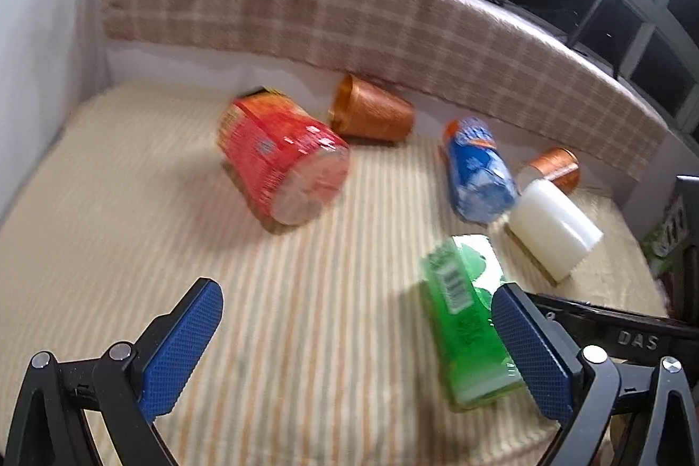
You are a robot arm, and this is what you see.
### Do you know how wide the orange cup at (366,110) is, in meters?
0.059 m

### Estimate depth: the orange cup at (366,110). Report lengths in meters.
0.342 m

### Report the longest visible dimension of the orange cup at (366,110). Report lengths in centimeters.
9.9 cm

